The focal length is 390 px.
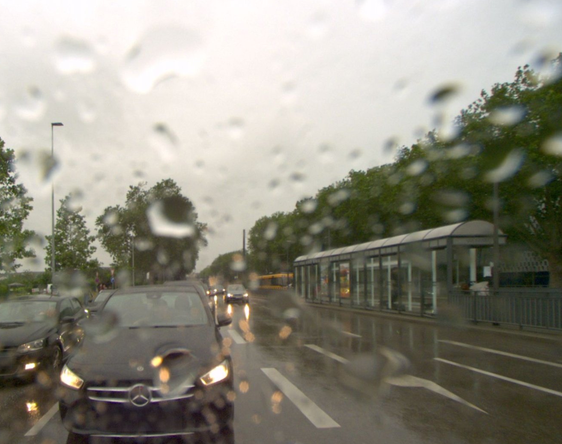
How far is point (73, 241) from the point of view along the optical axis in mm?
28519

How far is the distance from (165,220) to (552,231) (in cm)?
4400

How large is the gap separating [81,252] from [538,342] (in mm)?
27196

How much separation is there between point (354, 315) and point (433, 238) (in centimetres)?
492

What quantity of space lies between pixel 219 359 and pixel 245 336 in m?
7.93

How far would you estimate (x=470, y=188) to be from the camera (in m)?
37.9

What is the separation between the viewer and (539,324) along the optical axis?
10689mm

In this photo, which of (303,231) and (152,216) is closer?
(152,216)

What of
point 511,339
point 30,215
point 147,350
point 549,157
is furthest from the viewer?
point 549,157

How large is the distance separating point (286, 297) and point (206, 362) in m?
27.8

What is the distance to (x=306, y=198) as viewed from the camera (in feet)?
239

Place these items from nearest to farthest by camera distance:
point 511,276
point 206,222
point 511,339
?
point 511,339 → point 206,222 → point 511,276

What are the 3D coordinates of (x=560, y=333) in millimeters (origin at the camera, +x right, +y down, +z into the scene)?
(5896, 2570, 10150)

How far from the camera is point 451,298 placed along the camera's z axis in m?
13.5

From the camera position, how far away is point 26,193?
1771cm

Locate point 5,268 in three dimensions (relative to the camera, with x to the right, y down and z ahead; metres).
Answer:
(-13.15, 2.00, 16.06)

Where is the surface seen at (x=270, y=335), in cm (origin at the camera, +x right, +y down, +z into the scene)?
(-40, 348, 1202)

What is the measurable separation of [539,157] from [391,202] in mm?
12735

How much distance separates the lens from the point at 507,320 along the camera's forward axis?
453 inches

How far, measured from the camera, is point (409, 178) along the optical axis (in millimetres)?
40971

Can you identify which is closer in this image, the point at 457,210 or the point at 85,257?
the point at 85,257

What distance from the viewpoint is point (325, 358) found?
829 cm

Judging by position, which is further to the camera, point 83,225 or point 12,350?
point 83,225
